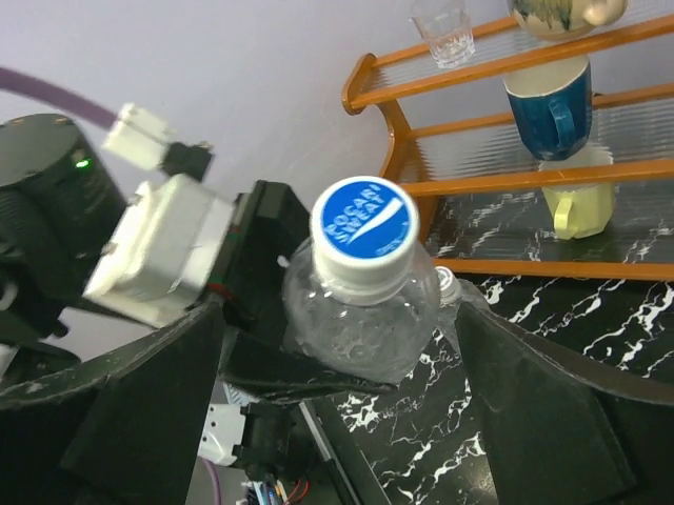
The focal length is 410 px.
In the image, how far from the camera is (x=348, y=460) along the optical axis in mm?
578

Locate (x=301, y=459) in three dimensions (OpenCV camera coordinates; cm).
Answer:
(-5.6, 28.6, 57.9)

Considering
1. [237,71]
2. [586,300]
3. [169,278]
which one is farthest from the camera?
[237,71]

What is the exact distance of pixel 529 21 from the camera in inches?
15.56

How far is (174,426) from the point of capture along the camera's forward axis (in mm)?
107

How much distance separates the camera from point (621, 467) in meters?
0.062

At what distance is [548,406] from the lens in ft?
0.272

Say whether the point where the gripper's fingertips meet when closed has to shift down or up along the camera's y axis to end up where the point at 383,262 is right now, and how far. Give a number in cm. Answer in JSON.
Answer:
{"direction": "up", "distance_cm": 1.8}

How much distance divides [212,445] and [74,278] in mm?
338

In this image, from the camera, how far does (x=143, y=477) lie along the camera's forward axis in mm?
90

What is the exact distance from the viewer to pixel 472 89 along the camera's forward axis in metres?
0.692

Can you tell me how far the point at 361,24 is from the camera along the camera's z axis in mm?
627

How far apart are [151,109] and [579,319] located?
2.100ft

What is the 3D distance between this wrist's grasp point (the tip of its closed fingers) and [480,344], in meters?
0.051

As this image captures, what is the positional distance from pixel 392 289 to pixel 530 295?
528 mm

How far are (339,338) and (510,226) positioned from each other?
0.589 meters

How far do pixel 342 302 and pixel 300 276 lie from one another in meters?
0.033

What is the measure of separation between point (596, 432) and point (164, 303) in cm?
12.3

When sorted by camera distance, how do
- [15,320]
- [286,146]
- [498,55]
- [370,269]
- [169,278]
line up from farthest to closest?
[286,146] → [498,55] → [15,320] → [169,278] → [370,269]

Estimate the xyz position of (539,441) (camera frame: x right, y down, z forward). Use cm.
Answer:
(4.2, 3.9, 8.7)

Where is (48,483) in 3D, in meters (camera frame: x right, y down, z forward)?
(-0.046, 0.035, 0.064)

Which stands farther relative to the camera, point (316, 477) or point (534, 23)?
point (316, 477)

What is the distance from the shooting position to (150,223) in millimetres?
134

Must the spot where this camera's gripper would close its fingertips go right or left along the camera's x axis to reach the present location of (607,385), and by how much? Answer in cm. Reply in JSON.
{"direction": "right", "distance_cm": 5.0}

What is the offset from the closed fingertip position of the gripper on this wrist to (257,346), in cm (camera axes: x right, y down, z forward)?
(-3.6, 2.2, 3.9)

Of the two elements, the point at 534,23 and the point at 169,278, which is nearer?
the point at 169,278

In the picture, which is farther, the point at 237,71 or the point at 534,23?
the point at 237,71
